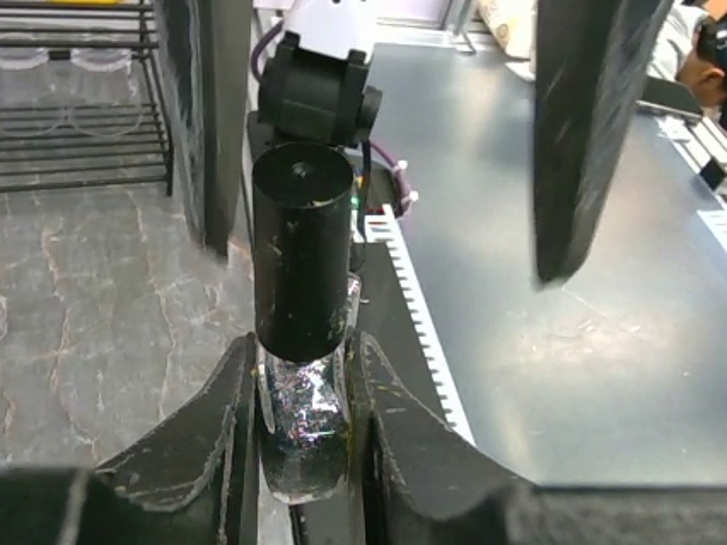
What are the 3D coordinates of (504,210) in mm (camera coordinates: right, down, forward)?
(131, -58, 638)

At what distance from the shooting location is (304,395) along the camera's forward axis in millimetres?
111

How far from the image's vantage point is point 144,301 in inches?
18.60

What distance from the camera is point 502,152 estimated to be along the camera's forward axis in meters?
0.699

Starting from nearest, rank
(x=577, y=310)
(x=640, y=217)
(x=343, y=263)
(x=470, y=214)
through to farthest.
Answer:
(x=343, y=263) → (x=577, y=310) → (x=470, y=214) → (x=640, y=217)

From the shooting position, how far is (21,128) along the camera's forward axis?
0.554 m

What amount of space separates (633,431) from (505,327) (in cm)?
11.8

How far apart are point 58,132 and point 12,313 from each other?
19.5cm

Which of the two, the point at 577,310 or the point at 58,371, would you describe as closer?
the point at 58,371

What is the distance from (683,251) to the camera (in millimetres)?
660

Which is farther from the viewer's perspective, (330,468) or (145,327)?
(145,327)

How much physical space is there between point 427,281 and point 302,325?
454 millimetres

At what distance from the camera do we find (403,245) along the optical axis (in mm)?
573

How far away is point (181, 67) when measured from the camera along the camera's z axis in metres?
0.096

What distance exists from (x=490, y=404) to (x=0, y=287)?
35.7 centimetres

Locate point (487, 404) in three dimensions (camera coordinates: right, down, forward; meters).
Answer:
(0.088, 0.094, 0.488)

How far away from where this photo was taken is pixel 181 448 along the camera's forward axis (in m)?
0.085

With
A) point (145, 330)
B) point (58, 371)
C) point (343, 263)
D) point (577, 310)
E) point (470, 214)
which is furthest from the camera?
point (470, 214)

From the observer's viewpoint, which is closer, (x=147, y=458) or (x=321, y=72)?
(x=147, y=458)

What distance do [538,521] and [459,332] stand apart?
49.7 centimetres

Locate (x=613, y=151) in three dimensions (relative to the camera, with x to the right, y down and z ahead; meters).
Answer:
(0.037, -0.018, 0.103)

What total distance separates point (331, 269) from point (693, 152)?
798 mm

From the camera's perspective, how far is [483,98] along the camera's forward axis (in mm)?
760
